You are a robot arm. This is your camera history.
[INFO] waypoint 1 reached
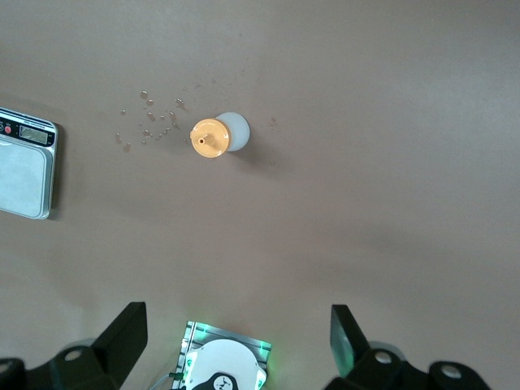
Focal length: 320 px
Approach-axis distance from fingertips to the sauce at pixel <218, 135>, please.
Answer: Around 11.0 inches forward.
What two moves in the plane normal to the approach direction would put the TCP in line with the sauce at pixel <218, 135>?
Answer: The offset is 1.8 inches to the left and 4.4 inches up.
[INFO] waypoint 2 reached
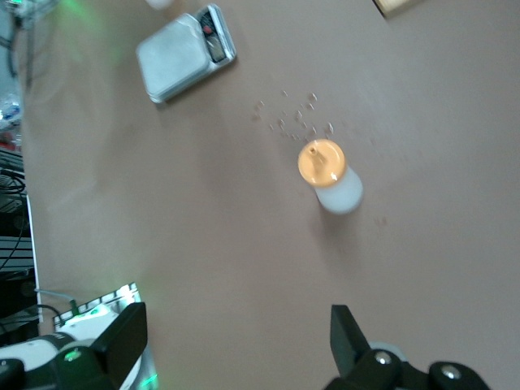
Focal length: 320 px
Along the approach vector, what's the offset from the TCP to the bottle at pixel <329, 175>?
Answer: Roughly 7.6 inches ahead of the tips.
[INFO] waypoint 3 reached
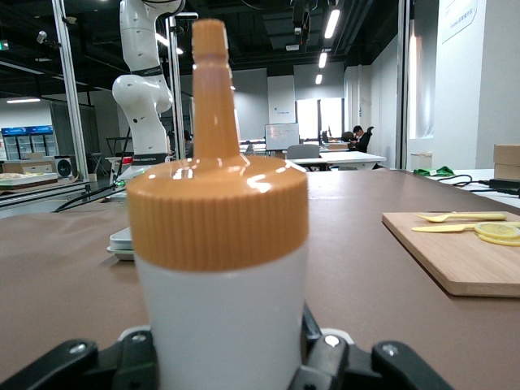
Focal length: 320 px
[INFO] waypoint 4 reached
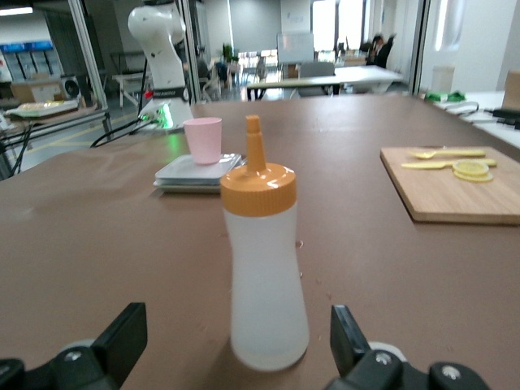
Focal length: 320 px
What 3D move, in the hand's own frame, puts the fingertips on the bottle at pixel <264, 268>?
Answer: I'd say 0.5 inches to the right, 0.2 inches up and 1.9 inches forward.
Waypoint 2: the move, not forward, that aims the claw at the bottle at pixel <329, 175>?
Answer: Shift it 3.4 inches to the right and 2.4 inches up.
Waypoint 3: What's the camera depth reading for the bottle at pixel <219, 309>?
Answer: It's 3.4 inches away.
